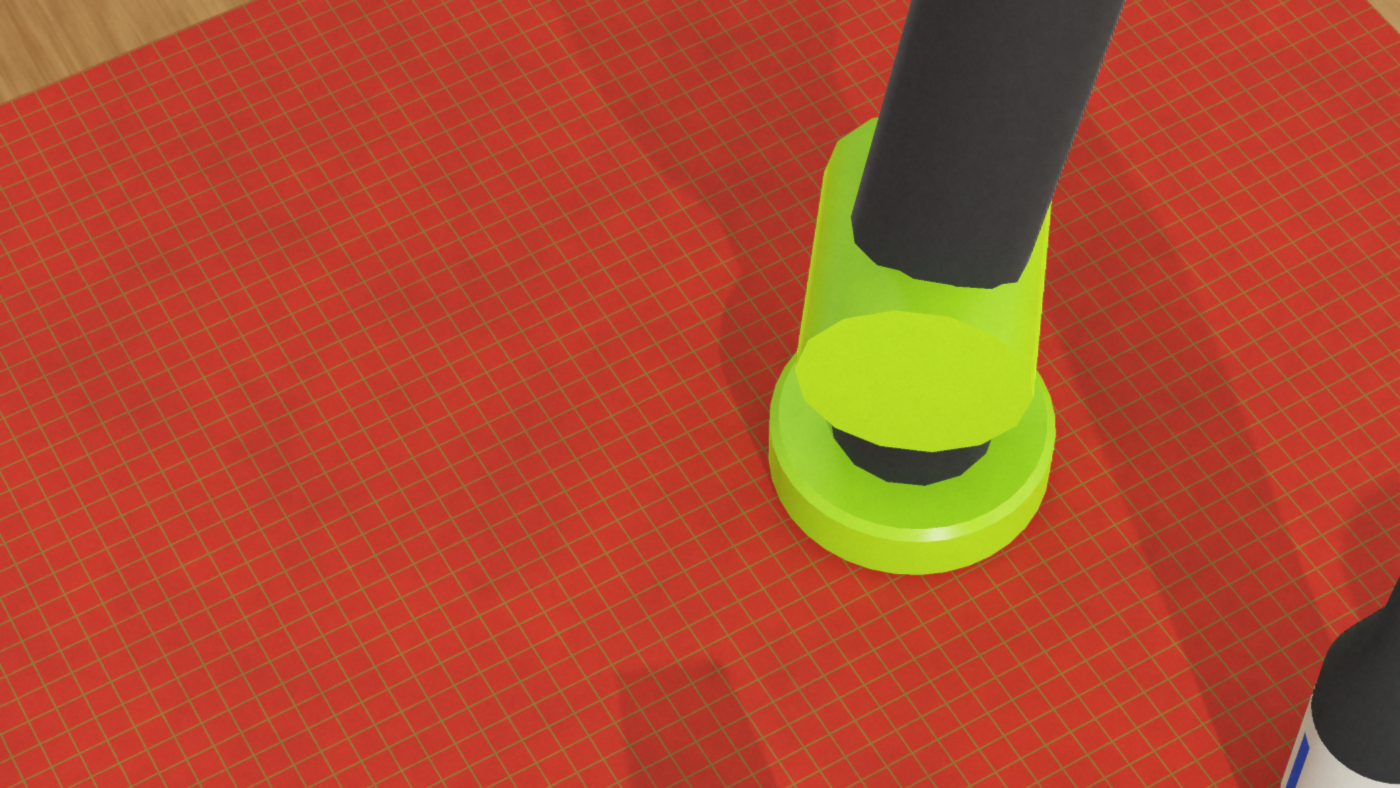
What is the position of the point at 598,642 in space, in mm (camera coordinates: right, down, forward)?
(-44, 108, 1249)

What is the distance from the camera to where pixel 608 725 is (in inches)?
48.24

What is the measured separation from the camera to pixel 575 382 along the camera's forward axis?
52.32 inches

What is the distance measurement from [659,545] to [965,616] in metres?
0.140

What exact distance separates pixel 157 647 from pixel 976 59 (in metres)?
0.463

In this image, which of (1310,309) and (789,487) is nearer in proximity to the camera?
(789,487)

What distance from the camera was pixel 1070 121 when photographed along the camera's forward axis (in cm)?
106.7

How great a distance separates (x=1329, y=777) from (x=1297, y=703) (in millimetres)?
134

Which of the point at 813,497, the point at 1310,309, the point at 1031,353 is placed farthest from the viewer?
the point at 1310,309

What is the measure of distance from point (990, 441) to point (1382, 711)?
26.3 centimetres

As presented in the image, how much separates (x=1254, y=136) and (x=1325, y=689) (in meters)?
0.415

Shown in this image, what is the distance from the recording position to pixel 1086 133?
55.68 inches

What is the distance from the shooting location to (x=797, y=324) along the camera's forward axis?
134.8 centimetres

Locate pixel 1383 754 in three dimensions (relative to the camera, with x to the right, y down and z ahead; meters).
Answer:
(0.254, 0.134, 1.063)

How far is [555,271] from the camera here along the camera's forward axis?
4.483ft

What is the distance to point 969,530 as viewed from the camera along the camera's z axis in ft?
4.079

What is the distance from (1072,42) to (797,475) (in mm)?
302

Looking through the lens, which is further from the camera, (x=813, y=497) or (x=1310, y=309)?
(x=1310, y=309)

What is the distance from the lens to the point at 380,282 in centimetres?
136.3

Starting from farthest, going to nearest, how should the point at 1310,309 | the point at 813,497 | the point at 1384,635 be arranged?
the point at 1310,309, the point at 813,497, the point at 1384,635

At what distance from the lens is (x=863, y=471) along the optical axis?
49.51 inches

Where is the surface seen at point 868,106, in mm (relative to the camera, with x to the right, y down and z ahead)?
(84, -143, 1425)

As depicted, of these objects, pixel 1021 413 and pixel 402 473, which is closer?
pixel 1021 413
